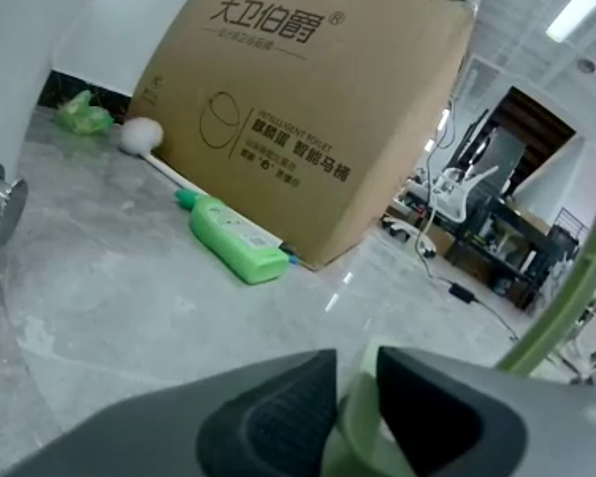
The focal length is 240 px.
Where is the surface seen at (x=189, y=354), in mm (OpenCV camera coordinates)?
(-95, 96, 191)

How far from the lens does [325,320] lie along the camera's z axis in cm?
32.7

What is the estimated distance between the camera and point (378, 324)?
1.252 ft

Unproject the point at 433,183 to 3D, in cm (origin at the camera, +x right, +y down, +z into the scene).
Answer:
(104.4, -44.2, 163.0)

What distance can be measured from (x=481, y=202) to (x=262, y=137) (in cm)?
305.7

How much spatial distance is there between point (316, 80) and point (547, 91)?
4.080 meters

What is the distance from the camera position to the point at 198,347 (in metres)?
0.202

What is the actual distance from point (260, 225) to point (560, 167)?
4693mm

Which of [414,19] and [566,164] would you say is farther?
[566,164]

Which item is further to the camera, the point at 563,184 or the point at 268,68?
the point at 563,184

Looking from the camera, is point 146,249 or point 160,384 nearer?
point 160,384

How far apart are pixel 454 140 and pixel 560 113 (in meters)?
2.041

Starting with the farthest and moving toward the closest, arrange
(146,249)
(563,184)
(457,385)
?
1. (563,184)
2. (146,249)
3. (457,385)

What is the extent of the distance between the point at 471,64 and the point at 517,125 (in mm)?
1393

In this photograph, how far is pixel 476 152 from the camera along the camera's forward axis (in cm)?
309.2

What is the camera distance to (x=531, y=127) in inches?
100.50

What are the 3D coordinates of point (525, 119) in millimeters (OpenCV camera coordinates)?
(3680, -2047, 2569)

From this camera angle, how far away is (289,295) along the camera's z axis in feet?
1.138

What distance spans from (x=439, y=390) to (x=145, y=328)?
8.74 inches

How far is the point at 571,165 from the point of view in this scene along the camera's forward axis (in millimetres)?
2034

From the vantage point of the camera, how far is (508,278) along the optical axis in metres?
2.246

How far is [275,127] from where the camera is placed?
456mm

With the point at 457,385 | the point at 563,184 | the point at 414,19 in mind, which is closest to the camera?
the point at 457,385
